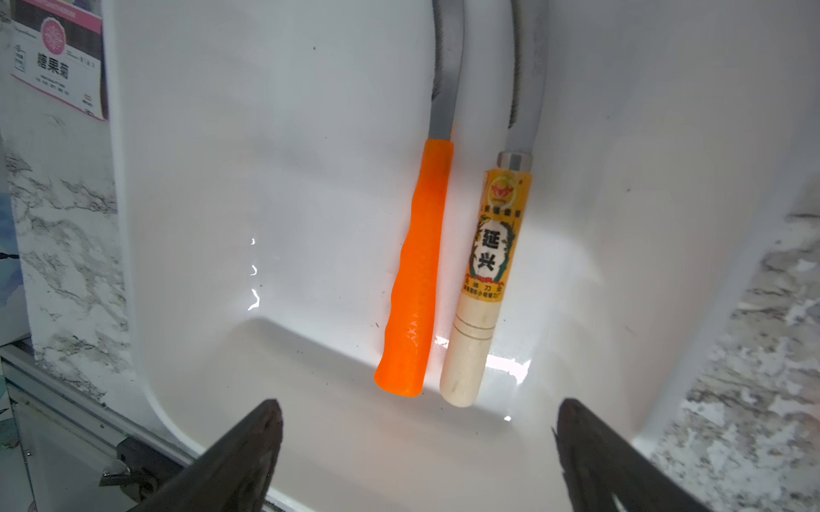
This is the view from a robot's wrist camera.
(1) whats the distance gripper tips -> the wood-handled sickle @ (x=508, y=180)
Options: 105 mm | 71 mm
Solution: 105 mm
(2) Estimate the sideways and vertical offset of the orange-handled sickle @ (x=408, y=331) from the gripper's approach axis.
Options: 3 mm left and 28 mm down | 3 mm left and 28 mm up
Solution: 3 mm left and 28 mm down
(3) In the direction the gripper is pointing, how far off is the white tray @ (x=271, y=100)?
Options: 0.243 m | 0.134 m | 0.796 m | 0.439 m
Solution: 0.134 m
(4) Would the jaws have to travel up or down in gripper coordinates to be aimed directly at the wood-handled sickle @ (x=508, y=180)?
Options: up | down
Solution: up
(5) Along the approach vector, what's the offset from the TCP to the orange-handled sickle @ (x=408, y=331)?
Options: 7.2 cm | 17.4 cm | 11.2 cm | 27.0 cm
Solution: 7.2 cm
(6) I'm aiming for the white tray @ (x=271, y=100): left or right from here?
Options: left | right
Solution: left
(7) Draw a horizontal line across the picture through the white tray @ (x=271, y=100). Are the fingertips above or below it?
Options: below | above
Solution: below
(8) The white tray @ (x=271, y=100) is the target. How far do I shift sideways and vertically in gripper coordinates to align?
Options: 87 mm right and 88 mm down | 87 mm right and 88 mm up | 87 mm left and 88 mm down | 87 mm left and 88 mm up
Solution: 87 mm left and 88 mm up
